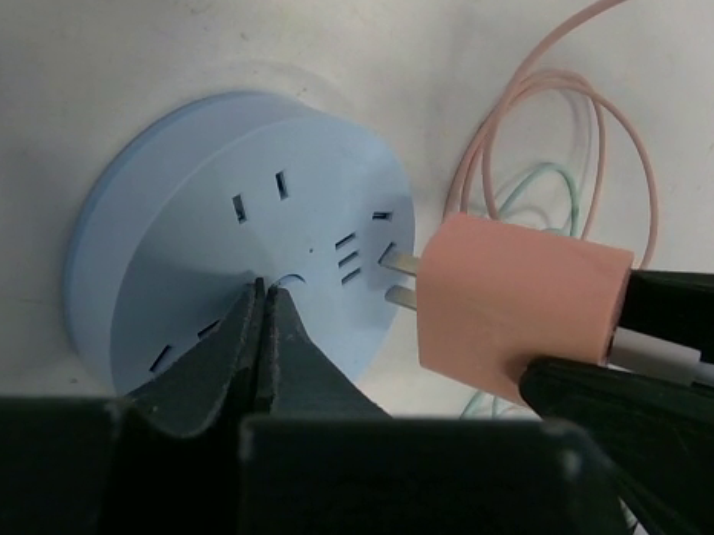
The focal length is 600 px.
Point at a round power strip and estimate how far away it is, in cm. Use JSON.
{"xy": [248, 186], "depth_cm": 13.9}
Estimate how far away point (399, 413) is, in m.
0.280
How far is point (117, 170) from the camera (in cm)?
14.3
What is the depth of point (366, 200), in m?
0.167
